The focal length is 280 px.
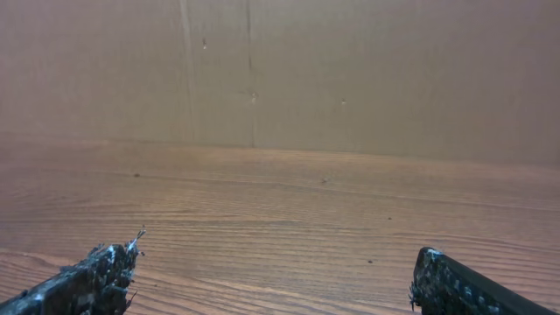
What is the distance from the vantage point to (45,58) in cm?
67.7

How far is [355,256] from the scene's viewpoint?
344mm

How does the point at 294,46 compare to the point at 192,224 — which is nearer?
the point at 192,224

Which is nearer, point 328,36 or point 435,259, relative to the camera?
point 435,259

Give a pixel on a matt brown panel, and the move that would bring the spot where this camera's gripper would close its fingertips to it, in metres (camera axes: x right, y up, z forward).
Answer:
(351, 71), offset (0.145, 0.201, 0.463)

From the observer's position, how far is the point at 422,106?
1.823 ft

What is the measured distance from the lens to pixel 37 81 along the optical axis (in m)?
0.708

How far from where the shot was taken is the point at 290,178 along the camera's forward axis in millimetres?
524

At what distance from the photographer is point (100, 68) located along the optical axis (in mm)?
660

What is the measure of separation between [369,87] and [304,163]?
7.76 inches

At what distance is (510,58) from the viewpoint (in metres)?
0.497

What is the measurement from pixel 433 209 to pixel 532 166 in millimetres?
283

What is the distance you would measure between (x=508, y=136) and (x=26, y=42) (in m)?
1.079

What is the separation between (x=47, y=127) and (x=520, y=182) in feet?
3.538

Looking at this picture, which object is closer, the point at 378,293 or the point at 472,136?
the point at 378,293

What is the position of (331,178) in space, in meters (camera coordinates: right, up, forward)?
(0.098, -0.041, 0.520)

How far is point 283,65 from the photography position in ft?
1.898

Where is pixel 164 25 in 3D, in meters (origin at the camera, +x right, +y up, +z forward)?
(-0.237, 0.274, 0.594)
